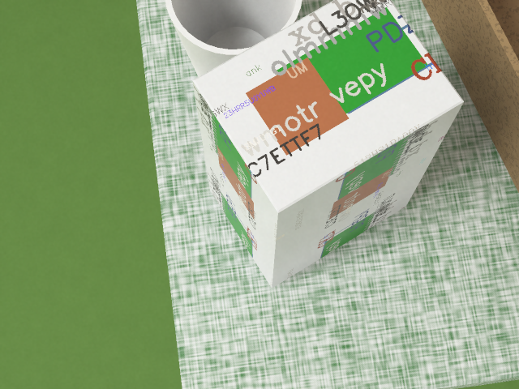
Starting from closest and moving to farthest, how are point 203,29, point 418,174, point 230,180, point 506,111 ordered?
point 230,180
point 418,174
point 506,111
point 203,29

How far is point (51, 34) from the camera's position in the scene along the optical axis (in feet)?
5.264

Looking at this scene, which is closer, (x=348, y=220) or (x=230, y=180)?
(x=230, y=180)

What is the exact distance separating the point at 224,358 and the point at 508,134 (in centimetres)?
20.0

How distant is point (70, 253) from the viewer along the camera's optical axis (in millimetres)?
1505

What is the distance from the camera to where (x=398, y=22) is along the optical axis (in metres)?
0.415

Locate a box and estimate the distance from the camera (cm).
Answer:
(322,130), 40.1 cm

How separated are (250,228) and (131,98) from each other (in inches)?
43.73

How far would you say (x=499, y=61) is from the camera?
52.1 cm

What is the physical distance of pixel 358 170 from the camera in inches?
16.06

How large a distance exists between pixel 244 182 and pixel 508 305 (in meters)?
0.199

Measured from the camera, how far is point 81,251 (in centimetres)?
150.6

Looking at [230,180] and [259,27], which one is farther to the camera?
[259,27]

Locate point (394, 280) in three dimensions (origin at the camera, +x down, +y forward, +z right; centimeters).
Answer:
(4.8, 55.2, 7.5)

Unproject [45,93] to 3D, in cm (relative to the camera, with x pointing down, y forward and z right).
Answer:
(-16.1, 157.6, -34.2)

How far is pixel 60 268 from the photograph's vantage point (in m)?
1.498

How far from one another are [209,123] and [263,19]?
0.161 meters

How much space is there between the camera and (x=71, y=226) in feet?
4.975
